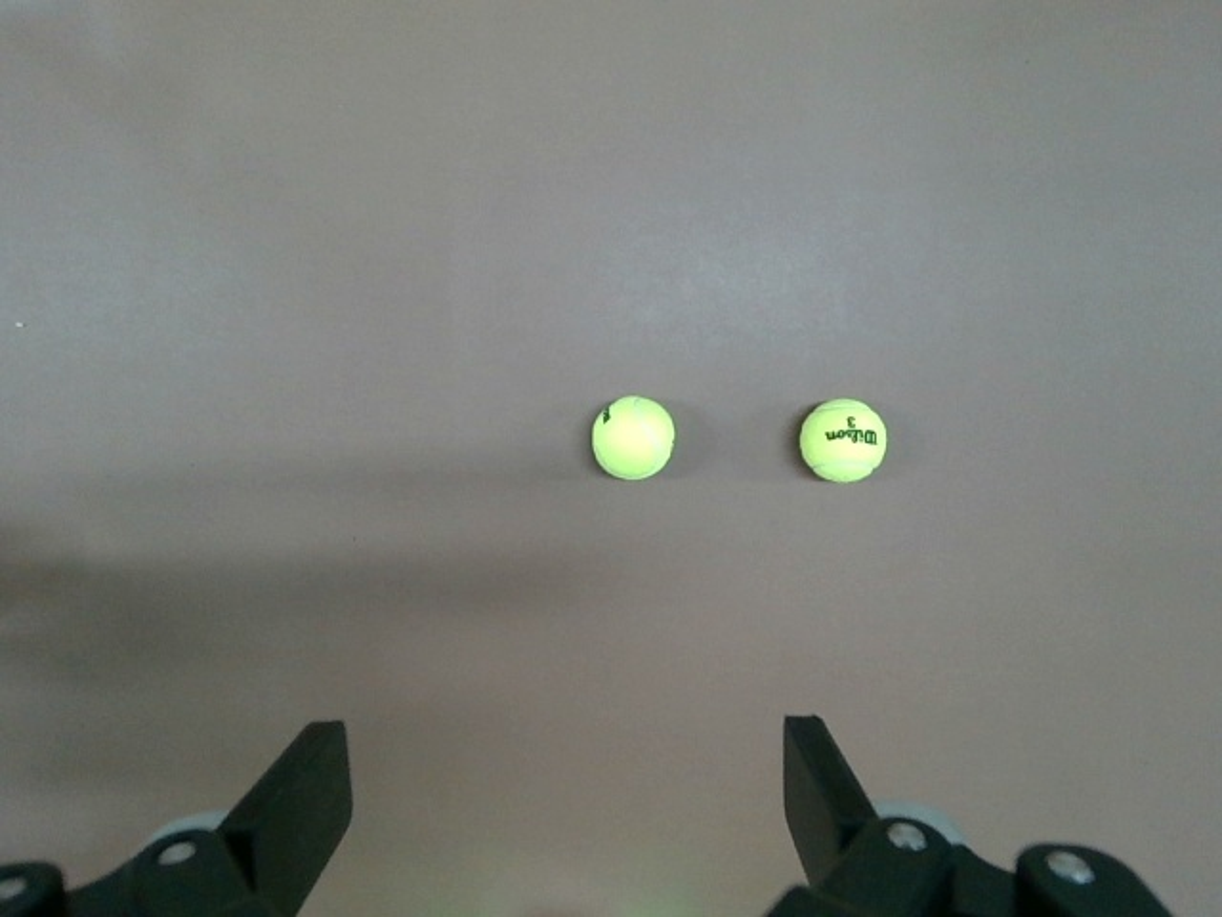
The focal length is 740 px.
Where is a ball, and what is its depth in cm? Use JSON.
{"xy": [634, 428], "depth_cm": 57.6}
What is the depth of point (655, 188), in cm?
61.0
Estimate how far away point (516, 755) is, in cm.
68.1
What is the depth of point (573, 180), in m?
0.609
